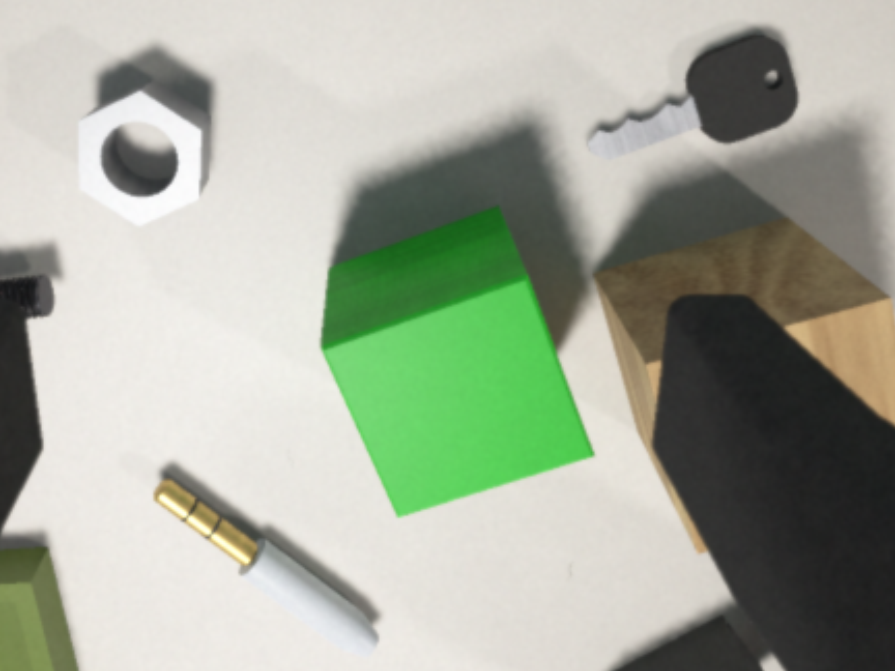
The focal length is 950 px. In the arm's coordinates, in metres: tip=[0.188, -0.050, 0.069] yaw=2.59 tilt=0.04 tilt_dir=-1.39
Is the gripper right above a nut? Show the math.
Nut: pixel (123, 181)
Spot straight below the gripper: (356, 141)
Offset right in the image: about -0.051 m
Offset up in the image: about -0.007 m
Image right, in the arm's axes = (cos(yaw), sin(yaw)) = (cos(2.59), sin(2.59)) = (-0.852, 0.524)
Image up, in the arm's axes = (-sin(yaw), cos(yaw)) = (-0.524, -0.852)
Move = offset right * image right + offset up * image up = -0.051 * (-0.852, 0.524) + (-0.007) * (-0.524, -0.852) = (0.047, -0.021) m
Target = tip + move = (0.188, -0.050) + (0.047, -0.021) = (0.235, -0.071) m
Distance to move = sqrt(0.047^2 + (-0.021)^2) = 0.051 m
Lined up (within 0.02 m)? 0.051 >= 0.02, so no
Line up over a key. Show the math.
Key: pixel (715, 100)
Spot straight below the gripper: (356, 141)
Offset right in the image: about 0.076 m
Offset up in the image: about 0.009 m
Image right, in the arm's axes = (cos(yaw), sin(yaw)) = (cos(2.59), sin(2.59)) = (-0.852, 0.524)
Image up, in the arm's axes = (-sin(yaw), cos(yaw)) = (-0.524, -0.852)
Move = offset right * image right + offset up * image up = 0.076 * (-0.852, 0.524) + 0.009 * (-0.524, -0.852) = (-0.069, 0.032) m
Target = tip + move = (0.188, -0.050) + (-0.069, 0.032) = (0.119, -0.018) m
Distance to move = sqrt((-0.069)^2 + 0.032^2) = 0.076 m
Already lined up (within 0.02 m)? 0.076 >= 0.02, so no
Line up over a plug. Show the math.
Plug: pixel (276, 574)
Spot straight below the gripper: (356, 141)
Offset right in the image: about -0.020 m
Offset up in the image: about -0.109 m
Image right, in the arm's axes = (cos(yaw), sin(yaw)) = (cos(2.59), sin(2.59)) = (-0.852, 0.524)
Image up, in the arm's axes = (-sin(yaw), cos(yaw)) = (-0.524, -0.852)
Move = offset right * image right + offset up * image up = -0.020 * (-0.852, 0.524) + (-0.109) * (-0.524, -0.852) = (0.074, 0.082) m
Target = tip + move = (0.188, -0.050) + (0.074, 0.082) = (0.262, 0.032) m
Distance to move = sqrt(0.074^2 + 0.082^2) = 0.110 m
Already lined up (within 0.02 m)? 0.110 >= 0.02, so no
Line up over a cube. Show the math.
Cube: pixel (448, 365)
Spot straight below the gripper: (356, 141)
Offset right in the image: about 0.018 m
Offset up in the image: about -0.033 m
Image right, in the arm's axes = (cos(yaw), sin(yaw)) = (cos(2.59), sin(2.59)) = (-0.852, 0.524)
Image up, in the arm's axes = (-sin(yaw), cos(yaw)) = (-0.524, -0.852)
Move = offset right * image right + offset up * image up = 0.018 * (-0.852, 0.524) + (-0.033) * (-0.524, -0.852) = (0.002, 0.038) m
Target = tip + move = (0.188, -0.050) + (0.002, 0.038) = (0.190, -0.012) m
Distance to move = sqrt(0.002^2 + 0.038^2) = 0.038 m
Already lined up (within 0.02 m)? 0.038 >= 0.02, so no
